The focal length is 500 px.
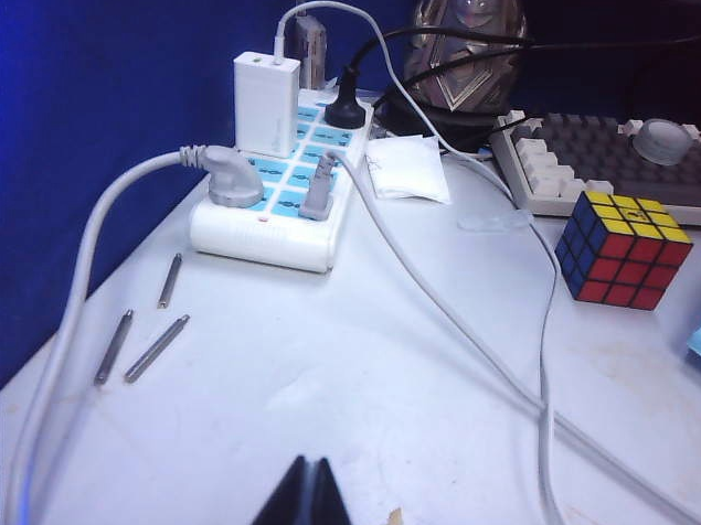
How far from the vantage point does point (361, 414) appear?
248mm

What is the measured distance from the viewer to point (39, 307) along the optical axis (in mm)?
254

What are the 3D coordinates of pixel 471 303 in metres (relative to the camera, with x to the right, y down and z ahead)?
(0.079, 0.027, 0.323)

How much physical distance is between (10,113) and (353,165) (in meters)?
0.249

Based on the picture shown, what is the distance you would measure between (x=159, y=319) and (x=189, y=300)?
0.068 feet

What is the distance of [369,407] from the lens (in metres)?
0.252

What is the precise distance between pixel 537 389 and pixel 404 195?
206mm

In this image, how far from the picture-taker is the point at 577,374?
0.932ft

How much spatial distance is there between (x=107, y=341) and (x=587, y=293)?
29.7 centimetres

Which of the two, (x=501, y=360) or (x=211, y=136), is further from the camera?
(x=211, y=136)

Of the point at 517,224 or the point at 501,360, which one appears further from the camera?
the point at 517,224

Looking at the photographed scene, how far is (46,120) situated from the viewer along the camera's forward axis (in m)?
0.233

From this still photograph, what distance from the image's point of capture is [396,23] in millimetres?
585

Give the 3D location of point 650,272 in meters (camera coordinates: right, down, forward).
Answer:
(0.194, 0.007, 0.322)

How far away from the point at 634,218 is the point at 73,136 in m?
0.330

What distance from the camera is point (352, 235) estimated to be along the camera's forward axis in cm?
37.2

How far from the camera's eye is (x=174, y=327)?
28.1cm

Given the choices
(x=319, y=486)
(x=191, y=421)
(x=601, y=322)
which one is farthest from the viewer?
(x=601, y=322)

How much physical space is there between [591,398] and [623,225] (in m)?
0.115

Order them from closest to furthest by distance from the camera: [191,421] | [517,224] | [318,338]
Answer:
[191,421], [318,338], [517,224]

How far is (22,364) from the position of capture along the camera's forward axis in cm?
24.9

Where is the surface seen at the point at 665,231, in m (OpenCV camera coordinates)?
(0.199, -0.020, 0.315)

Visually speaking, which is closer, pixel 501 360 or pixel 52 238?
pixel 52 238
